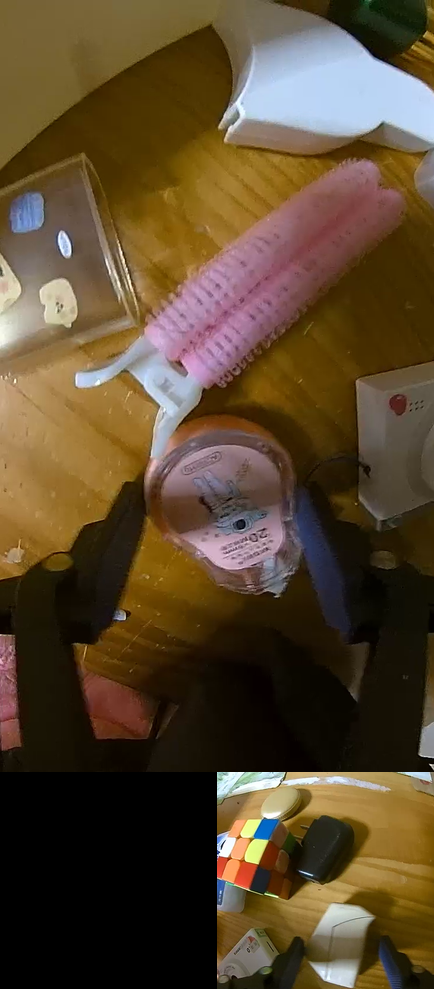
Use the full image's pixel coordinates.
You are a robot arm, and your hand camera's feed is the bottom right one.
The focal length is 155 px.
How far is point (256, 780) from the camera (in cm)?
18.6
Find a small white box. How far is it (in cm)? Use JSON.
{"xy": [342, 945], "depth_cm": 10.3}
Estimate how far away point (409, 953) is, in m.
0.120
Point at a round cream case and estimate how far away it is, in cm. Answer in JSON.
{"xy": [280, 803], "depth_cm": 14.5}
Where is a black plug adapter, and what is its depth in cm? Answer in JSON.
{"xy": [326, 849], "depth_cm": 11.8}
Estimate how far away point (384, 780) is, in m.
0.149
